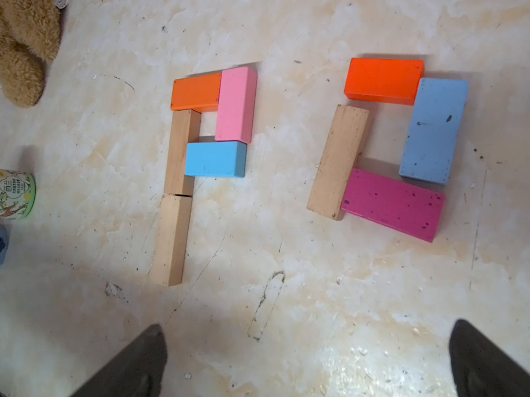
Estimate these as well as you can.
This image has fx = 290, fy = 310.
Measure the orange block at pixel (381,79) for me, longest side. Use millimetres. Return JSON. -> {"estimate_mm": 48}
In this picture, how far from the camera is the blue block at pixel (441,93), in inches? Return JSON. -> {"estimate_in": 7.1}
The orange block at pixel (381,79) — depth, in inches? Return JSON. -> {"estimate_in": 7.8}
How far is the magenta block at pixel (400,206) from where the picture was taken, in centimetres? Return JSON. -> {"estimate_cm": 18.2}
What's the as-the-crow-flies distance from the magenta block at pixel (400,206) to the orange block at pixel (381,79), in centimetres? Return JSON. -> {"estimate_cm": 8.2}
